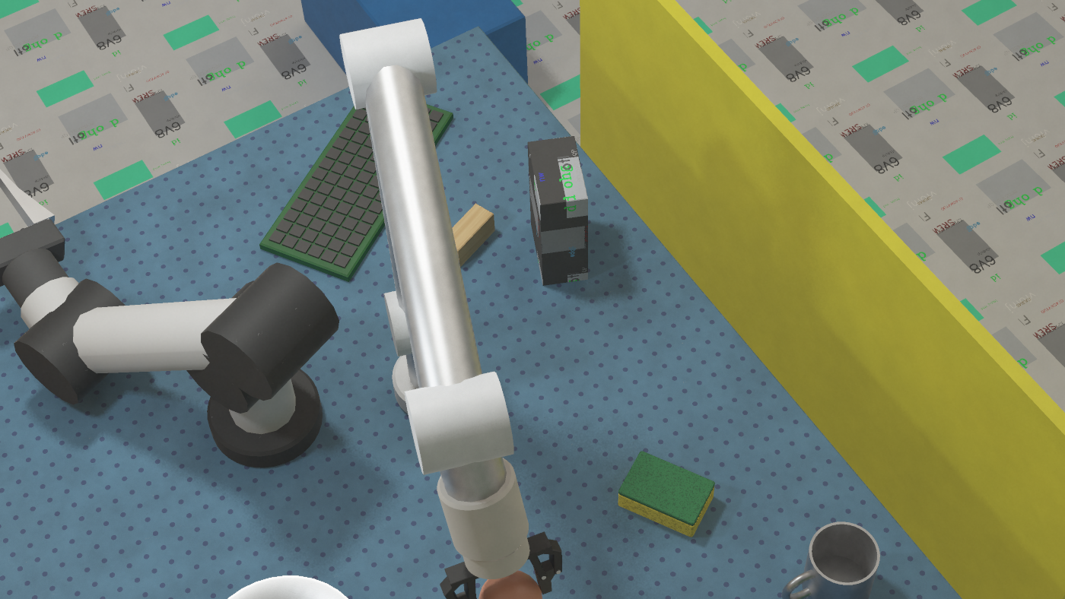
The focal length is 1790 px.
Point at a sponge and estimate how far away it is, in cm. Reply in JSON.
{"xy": [666, 493], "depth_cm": 206.2}
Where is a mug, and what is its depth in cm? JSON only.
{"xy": [837, 565], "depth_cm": 203.8}
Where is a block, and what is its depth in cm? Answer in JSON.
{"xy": [472, 231], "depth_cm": 228.2}
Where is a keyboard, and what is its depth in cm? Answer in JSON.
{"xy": [338, 202], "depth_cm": 234.1}
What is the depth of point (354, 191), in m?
2.35
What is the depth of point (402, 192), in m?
1.67
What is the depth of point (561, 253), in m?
2.23
